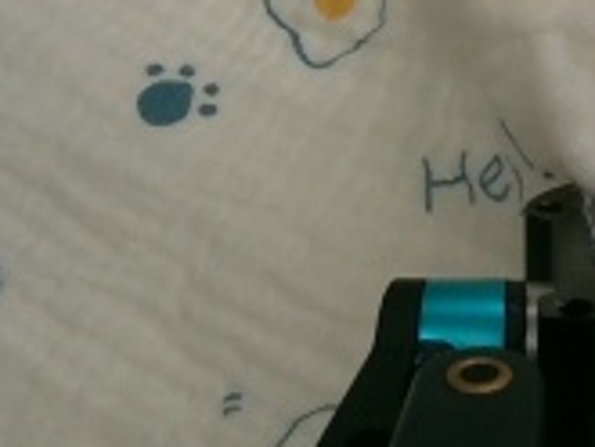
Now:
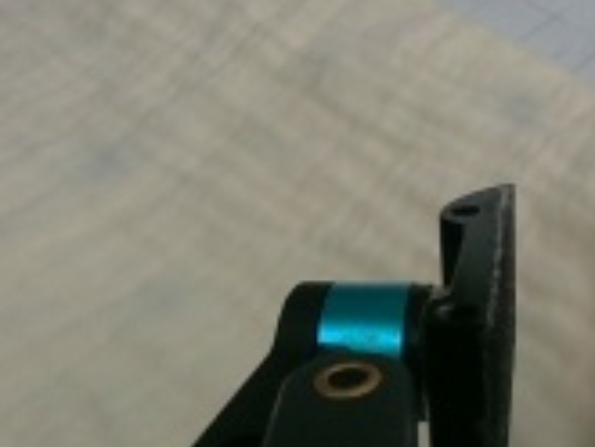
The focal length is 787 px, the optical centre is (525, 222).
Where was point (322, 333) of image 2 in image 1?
on the gripper
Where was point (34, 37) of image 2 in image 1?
out of view
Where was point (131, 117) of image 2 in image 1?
out of view
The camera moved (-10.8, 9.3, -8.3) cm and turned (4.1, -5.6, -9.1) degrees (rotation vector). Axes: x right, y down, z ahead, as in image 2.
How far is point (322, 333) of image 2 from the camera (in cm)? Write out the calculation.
Same point in image 1: it moves with the camera, so can't triangulate
Depth by eye: about 8.0 cm
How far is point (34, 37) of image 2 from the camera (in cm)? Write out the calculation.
Same point in image 1: out of view, so can't triangulate
Depth by eye: about 22.5 cm
